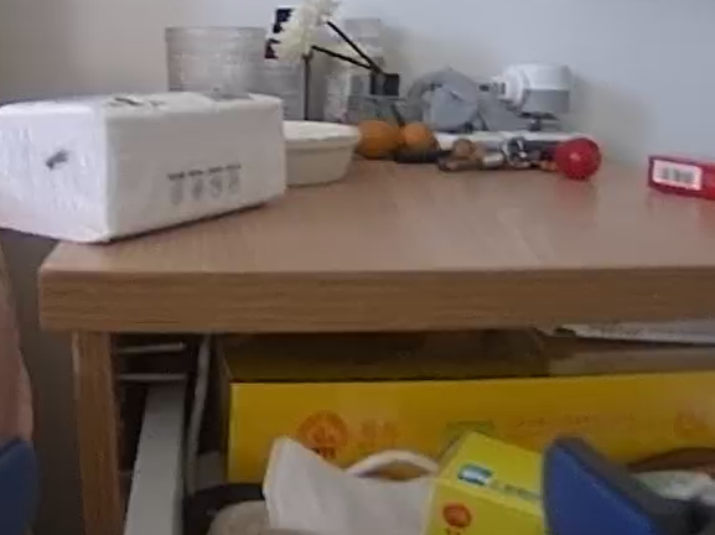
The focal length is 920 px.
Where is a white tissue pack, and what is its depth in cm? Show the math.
Position in the image: (131, 165)
Endpoints: (126, 96), (136, 233)
Size in the image = √((136 - 126)² + (233 - 96)²) = 137 px
True size ≈ 5.8 cm
Distance = focal length · true size / size in the image = 920 · 5.8 / 137 = 38.9 cm
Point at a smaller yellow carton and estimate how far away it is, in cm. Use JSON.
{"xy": [485, 508], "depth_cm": 31.2}
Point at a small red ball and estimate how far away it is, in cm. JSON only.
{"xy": [578, 159], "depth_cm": 58.9}
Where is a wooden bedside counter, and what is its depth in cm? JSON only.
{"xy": [466, 266], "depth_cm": 35.6}
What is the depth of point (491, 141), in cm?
65.3
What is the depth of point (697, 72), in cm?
82.4
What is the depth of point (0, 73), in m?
0.742
